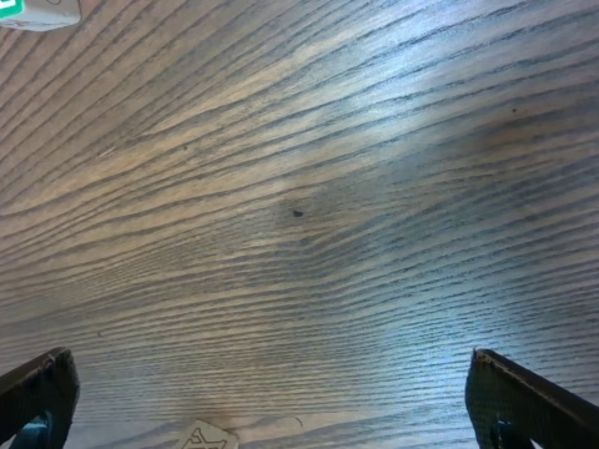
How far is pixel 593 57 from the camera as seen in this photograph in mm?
130

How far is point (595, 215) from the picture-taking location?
14.3cm

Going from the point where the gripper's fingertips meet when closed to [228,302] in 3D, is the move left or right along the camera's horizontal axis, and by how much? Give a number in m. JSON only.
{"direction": "left", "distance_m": 0.029}

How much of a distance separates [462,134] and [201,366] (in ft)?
0.583

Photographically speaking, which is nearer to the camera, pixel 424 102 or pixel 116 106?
pixel 424 102

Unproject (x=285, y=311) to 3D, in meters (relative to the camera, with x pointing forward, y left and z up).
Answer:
(0.196, 0.007, -0.042)

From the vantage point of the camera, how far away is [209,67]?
17.0 cm

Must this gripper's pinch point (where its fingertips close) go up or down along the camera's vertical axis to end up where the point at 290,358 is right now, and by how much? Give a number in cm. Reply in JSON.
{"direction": "down", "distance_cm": 3.3}

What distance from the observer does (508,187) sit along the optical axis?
0.148 m

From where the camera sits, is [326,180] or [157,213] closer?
[326,180]

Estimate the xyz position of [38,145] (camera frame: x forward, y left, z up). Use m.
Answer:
(0.216, 0.147, 0.045)

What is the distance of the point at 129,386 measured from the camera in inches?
9.95

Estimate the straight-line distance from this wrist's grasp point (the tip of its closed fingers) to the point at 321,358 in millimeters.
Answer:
109

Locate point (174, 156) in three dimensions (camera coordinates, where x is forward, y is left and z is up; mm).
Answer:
(189, 60, 33)

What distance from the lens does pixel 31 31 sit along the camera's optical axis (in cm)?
19.4

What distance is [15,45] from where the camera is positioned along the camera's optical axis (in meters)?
0.200

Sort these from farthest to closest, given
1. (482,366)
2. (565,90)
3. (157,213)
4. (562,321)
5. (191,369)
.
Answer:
(191,369) > (157,213) > (562,321) > (565,90) > (482,366)

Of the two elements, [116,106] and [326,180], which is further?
[116,106]

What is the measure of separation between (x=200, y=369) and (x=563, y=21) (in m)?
0.223

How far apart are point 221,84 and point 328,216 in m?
0.073

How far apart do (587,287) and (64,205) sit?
9.88 inches

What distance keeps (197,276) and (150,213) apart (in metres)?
0.041

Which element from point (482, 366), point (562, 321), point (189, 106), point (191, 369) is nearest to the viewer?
point (482, 366)

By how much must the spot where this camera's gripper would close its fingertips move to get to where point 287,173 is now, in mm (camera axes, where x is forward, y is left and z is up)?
(79, -2, 56)

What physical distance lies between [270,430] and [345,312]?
9.1 cm

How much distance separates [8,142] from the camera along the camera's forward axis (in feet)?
0.732

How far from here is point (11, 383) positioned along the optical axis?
69 millimetres
